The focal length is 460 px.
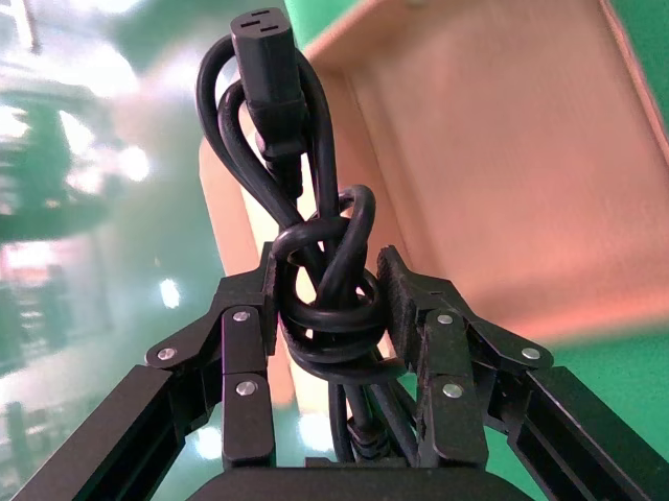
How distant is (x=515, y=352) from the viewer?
0.377ft

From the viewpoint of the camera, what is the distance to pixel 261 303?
0.13 meters

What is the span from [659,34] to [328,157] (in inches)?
8.89

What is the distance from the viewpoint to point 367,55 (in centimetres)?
35.7

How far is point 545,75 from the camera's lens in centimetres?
29.7

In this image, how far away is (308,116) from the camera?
0.15m

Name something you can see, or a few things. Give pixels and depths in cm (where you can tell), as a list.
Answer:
- knotted power cord (321, 208)
- box (531, 177): 30.6 cm

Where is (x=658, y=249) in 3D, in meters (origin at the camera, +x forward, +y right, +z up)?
(0.270, 0.184, 0.000)

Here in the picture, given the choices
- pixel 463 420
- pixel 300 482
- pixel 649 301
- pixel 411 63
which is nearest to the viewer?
pixel 300 482

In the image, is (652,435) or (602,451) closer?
(602,451)

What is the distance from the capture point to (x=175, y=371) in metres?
0.10

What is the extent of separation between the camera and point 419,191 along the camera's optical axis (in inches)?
13.82

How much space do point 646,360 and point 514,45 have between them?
0.21m

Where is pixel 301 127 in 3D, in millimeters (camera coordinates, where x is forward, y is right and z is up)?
(154, -11, 42)

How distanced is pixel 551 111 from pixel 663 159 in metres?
0.07

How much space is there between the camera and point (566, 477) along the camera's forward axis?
0.10 m

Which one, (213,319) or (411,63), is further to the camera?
(411,63)

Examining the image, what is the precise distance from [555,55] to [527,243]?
119mm
